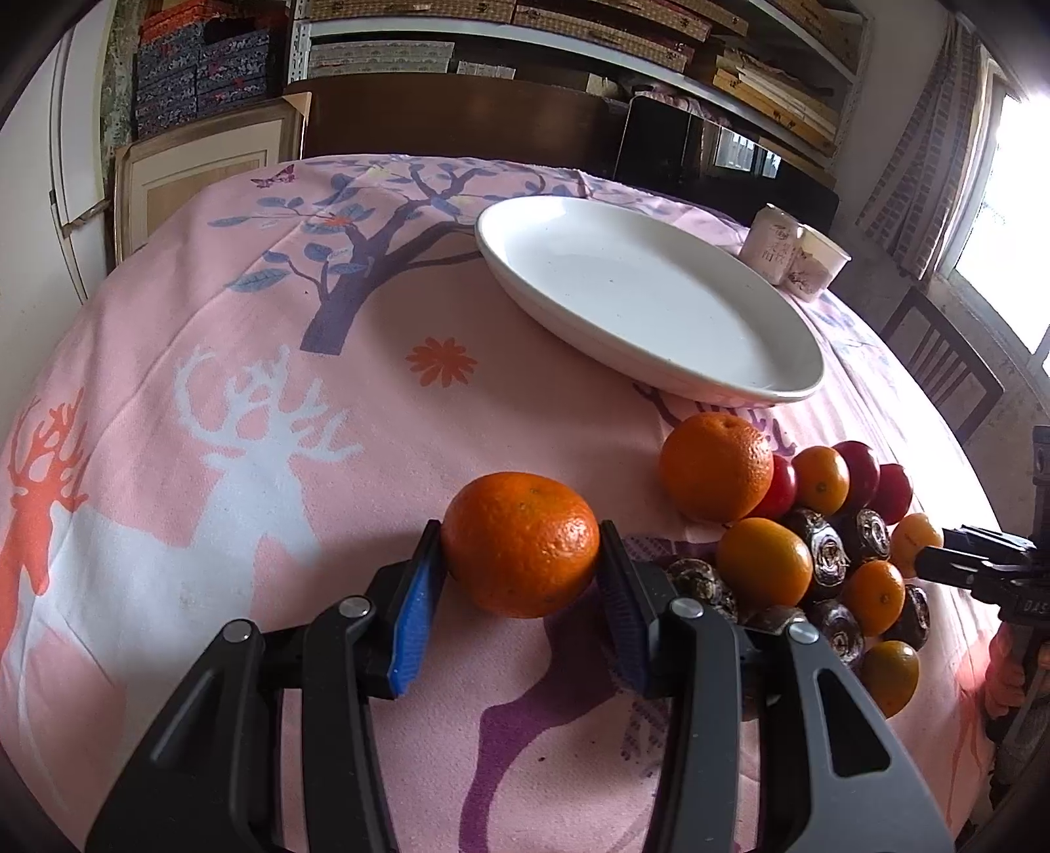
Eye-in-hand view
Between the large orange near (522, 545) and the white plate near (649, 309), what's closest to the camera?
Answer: the large orange
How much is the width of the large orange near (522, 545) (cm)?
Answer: around 4.2 centimeters
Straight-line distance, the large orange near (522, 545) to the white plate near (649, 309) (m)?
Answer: around 0.211 meters
